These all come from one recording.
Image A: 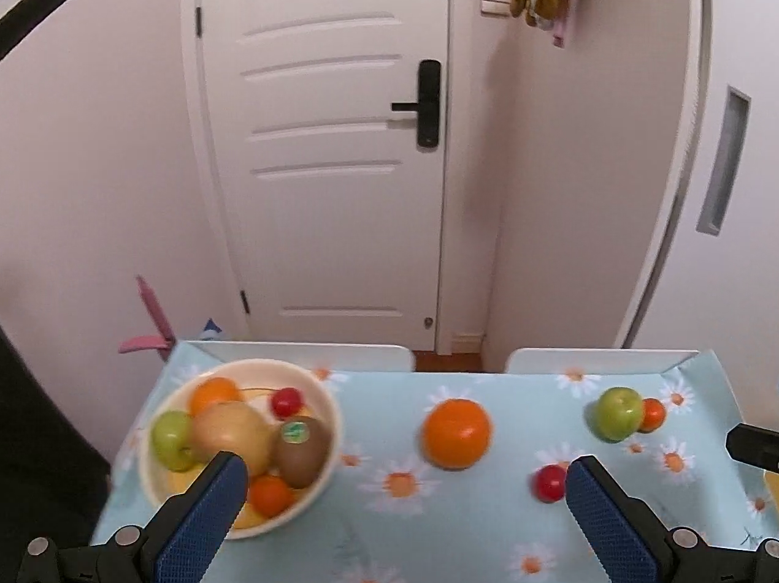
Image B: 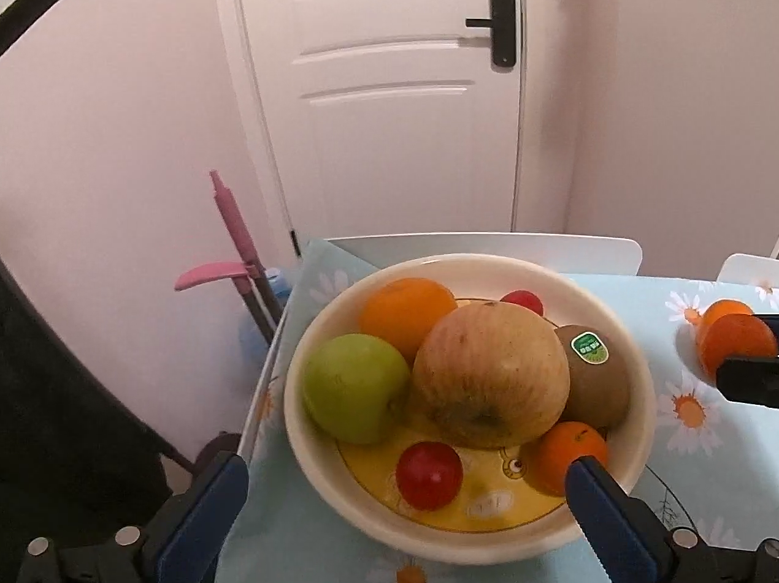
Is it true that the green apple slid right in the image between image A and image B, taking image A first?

No

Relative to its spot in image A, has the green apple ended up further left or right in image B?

Left

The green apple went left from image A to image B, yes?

Yes

